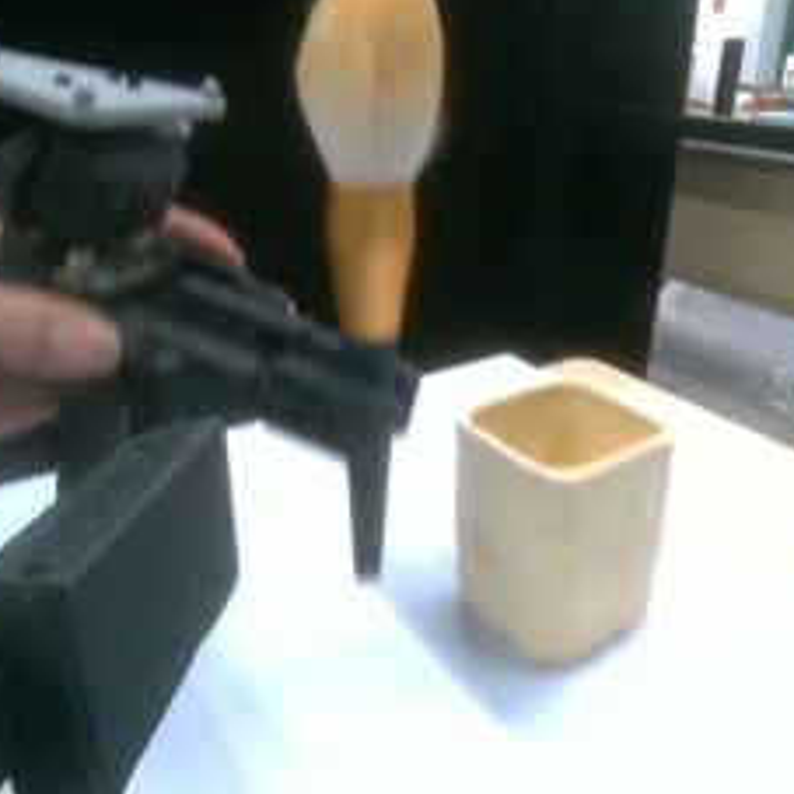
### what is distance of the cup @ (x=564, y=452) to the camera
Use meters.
0.405

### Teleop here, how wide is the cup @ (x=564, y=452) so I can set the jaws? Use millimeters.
94

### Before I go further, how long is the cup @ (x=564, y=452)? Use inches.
5.4

